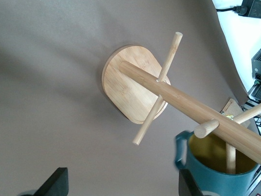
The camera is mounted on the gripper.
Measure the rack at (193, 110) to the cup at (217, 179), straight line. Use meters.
0.080 meters
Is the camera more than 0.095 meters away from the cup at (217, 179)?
Yes
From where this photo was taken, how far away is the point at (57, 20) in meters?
0.281 meters
